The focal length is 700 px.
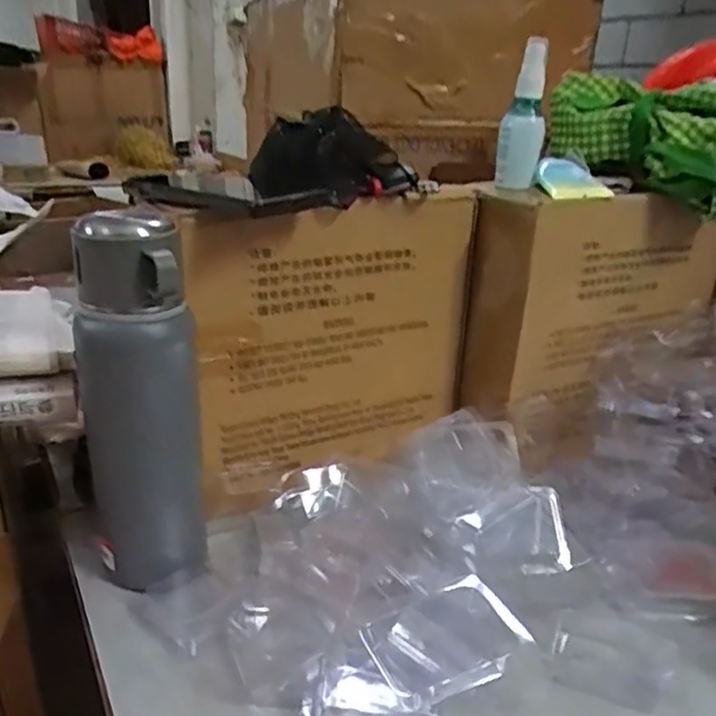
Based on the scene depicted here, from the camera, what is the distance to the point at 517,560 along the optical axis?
21.56 inches

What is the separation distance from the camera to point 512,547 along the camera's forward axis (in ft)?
1.805

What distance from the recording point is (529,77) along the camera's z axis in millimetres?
647

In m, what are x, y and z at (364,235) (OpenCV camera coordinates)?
(0.004, -0.102, 0.613)

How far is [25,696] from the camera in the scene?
80.5cm

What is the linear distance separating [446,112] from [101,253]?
553mm

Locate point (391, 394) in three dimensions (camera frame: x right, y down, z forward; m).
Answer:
(0.032, 0.037, 0.689)

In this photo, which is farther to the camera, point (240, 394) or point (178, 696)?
point (240, 394)

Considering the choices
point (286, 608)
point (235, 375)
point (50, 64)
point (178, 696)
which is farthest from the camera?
point (50, 64)

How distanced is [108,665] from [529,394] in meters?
0.447

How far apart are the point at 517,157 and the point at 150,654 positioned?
532 mm

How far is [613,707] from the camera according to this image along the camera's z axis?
1.443ft

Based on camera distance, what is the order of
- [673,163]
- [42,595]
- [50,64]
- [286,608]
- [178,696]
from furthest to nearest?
1. [50,64]
2. [42,595]
3. [673,163]
4. [286,608]
5. [178,696]

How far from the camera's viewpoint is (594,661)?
0.469m

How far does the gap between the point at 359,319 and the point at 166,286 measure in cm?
23.4

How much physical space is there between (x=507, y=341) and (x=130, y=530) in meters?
0.375

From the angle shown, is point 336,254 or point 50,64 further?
point 50,64

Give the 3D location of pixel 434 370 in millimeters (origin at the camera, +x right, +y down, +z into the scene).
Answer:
(76, 14, 707)

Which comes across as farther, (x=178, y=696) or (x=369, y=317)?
(x=369, y=317)

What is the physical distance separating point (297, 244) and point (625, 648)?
393 mm

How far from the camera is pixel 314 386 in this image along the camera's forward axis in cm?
63.4

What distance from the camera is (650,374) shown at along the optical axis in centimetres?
66.9

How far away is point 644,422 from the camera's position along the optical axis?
2.165ft
